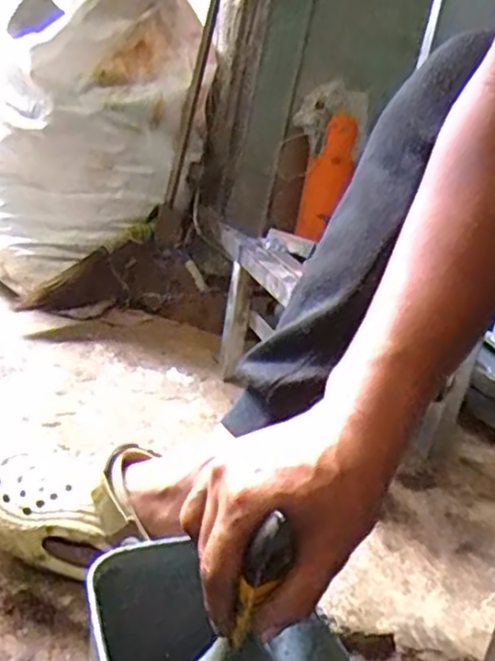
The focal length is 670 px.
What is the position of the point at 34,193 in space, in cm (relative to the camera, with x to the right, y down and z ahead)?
(-34.2, -21.9, 104.0)

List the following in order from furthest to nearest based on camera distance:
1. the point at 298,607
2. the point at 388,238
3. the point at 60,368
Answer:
the point at 60,368, the point at 388,238, the point at 298,607

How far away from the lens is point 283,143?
1.144 metres

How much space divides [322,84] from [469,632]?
85.5cm

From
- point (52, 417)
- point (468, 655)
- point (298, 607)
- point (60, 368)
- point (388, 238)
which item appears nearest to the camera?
point (298, 607)

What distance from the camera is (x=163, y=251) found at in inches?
43.81

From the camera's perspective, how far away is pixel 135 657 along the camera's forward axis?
41.5 cm

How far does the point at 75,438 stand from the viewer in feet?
2.508

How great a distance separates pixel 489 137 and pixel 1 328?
788mm

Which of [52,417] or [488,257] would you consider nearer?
[488,257]

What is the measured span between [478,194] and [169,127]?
2.531 ft

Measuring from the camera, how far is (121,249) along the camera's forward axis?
1.055 metres

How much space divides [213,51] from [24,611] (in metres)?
0.877

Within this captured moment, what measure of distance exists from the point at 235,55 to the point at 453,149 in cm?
78.5

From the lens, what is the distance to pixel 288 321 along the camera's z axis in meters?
0.546

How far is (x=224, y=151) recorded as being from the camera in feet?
3.695

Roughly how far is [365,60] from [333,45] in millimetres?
72

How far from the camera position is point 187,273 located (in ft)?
3.777

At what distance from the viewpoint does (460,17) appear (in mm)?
1242

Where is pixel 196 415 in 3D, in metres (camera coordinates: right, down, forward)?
(-0.064, 0.104, 0.841)

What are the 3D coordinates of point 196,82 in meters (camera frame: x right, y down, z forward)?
(-0.081, -0.399, 1.046)

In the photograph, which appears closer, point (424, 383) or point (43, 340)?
point (424, 383)

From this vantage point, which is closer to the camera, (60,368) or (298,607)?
(298,607)
